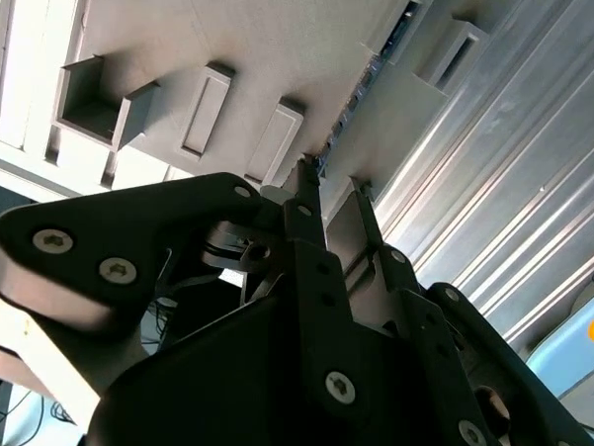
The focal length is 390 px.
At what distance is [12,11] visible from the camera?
22.7 centimetres

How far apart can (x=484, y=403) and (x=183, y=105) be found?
22.3 centimetres

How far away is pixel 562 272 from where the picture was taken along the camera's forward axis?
1.018 feet

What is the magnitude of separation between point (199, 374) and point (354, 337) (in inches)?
1.24

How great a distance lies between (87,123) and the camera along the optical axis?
0.223m

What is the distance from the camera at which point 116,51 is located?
0.757 ft

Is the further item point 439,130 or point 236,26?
point 439,130

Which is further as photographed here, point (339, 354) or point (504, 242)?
point (504, 242)

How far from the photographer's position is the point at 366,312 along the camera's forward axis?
115 millimetres

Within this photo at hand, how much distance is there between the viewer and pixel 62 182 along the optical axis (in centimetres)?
28.5

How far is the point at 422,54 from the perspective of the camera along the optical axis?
0.745 ft

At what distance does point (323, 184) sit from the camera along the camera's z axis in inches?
10.72

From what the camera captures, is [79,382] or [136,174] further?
[136,174]

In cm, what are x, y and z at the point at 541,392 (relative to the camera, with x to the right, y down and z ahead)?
(6.0, 4.2, 9.5)

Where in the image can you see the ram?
(364, 85)

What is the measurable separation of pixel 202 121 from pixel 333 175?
9.3 cm

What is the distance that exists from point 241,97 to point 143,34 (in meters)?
0.065

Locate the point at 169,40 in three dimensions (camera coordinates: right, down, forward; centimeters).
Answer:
(-7.4, -10.6, 22.6)
